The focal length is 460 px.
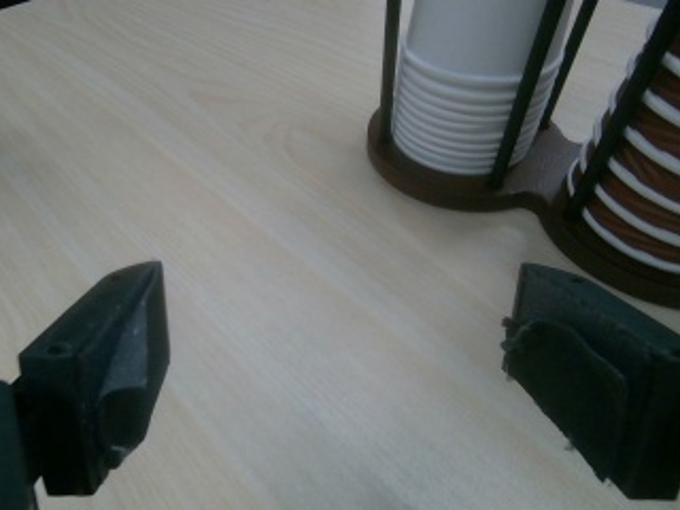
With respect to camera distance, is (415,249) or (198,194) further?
(198,194)

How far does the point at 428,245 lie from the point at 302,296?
0.218 feet

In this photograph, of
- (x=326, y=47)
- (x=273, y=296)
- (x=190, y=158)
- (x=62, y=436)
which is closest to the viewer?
(x=62, y=436)

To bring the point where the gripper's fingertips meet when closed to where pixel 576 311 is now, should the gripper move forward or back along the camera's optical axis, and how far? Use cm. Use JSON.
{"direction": "back", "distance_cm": 2.9}

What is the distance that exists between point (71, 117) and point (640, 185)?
1.082 ft

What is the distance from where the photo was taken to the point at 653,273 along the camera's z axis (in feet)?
0.67

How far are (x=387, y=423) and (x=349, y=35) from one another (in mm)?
324

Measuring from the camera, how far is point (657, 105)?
0.570 feet

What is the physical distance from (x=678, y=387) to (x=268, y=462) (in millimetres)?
128

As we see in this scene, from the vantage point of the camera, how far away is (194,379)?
0.587 ft

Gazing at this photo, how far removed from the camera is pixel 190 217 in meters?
0.24

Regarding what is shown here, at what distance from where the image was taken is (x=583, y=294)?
85 mm

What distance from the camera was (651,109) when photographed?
0.584ft

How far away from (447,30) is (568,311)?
157mm

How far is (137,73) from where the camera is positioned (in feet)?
1.12

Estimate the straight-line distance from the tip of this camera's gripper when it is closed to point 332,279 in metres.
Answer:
0.10

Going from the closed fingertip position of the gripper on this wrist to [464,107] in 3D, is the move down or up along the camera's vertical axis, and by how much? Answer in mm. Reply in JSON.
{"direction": "up", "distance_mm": 74}

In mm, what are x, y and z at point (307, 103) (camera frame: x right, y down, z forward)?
(-23, -103, 312)

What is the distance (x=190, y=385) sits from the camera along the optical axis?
0.18m

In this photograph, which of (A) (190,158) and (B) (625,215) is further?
(A) (190,158)

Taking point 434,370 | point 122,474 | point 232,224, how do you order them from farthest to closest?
1. point 232,224
2. point 434,370
3. point 122,474

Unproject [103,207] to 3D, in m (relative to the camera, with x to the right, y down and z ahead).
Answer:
(-0.131, -0.026, 0.244)

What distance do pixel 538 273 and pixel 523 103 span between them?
0.14 m

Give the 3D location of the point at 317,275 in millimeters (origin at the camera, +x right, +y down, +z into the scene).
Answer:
(-11, 9, 215)

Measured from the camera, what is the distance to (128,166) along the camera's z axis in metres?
0.27

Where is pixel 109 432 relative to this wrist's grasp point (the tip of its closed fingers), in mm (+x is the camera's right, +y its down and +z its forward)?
(-32, 20, -46)
